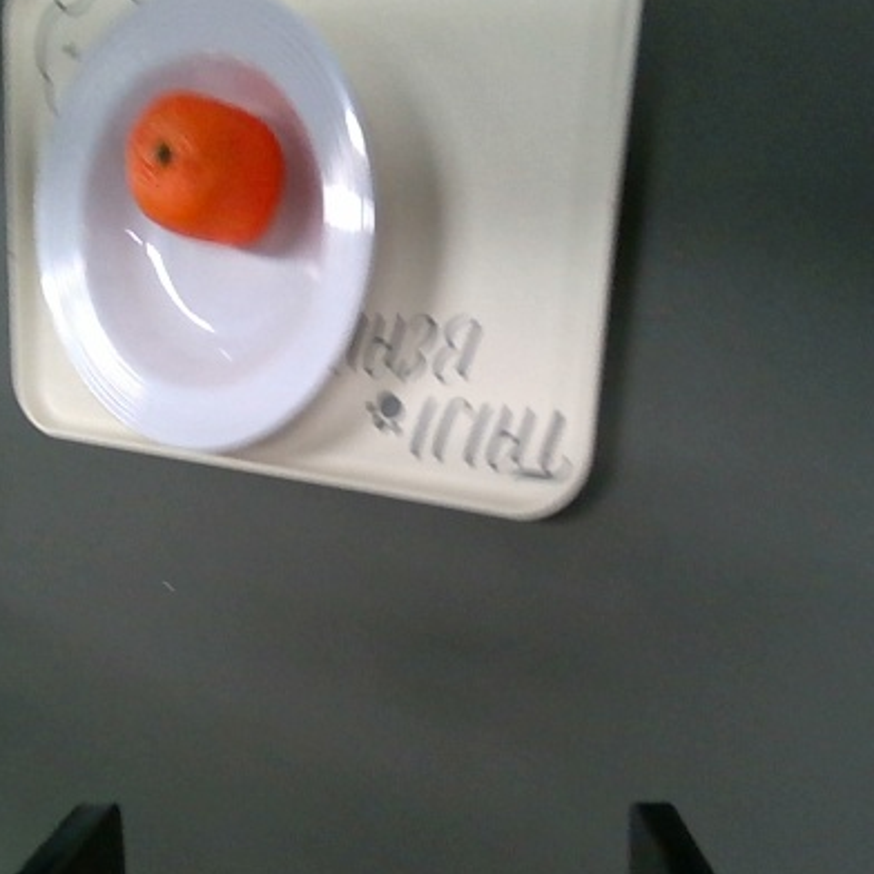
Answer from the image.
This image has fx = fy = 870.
What width must the gripper clear to close on the orange? Give it in cm. Say it as you would aloud.
seven centimetres
